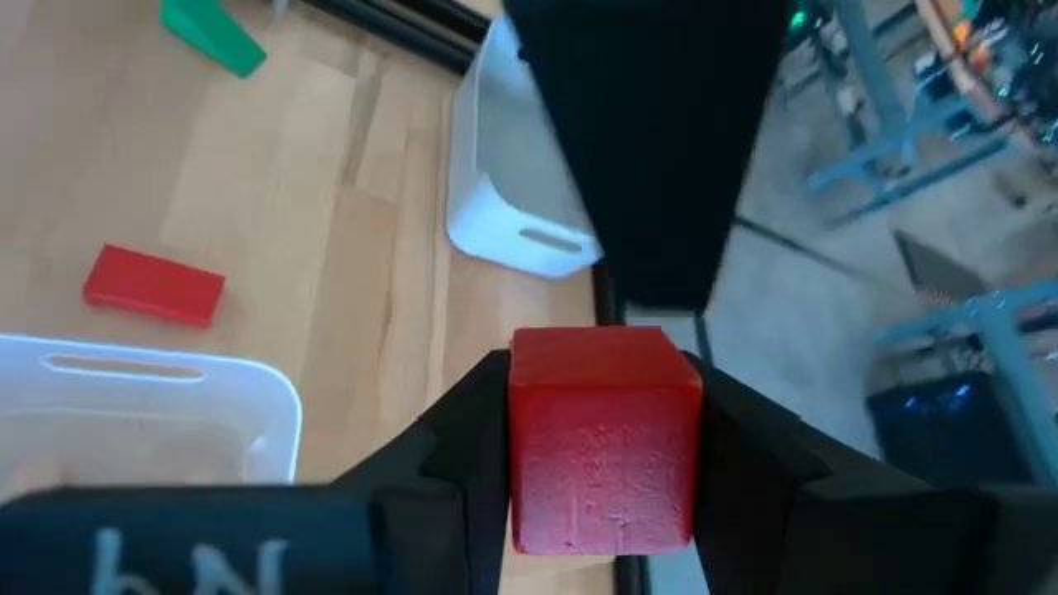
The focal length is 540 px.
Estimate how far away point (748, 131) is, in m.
0.063
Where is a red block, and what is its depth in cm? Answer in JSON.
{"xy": [604, 390], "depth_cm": 8.5}
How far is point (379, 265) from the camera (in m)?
0.388
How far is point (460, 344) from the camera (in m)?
0.402
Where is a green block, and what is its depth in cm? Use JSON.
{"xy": [207, 33], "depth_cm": 36.4}
